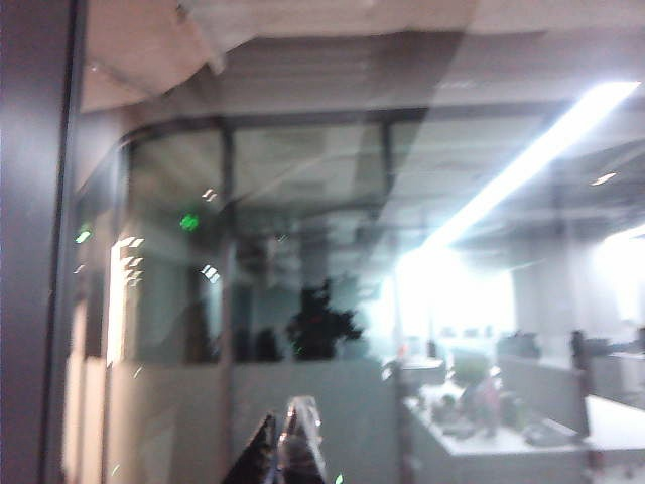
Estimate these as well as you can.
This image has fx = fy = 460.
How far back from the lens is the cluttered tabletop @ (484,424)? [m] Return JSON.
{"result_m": 2.42}
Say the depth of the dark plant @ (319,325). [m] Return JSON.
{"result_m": 2.65}
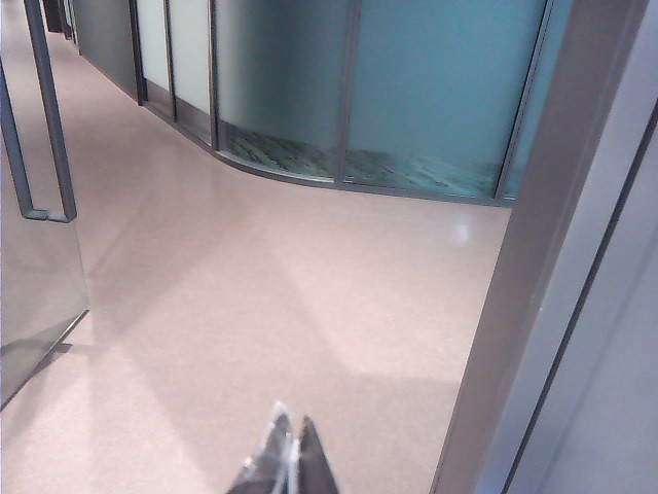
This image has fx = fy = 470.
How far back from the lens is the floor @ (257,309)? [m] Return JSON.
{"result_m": 1.62}
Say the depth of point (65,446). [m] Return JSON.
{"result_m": 1.08}
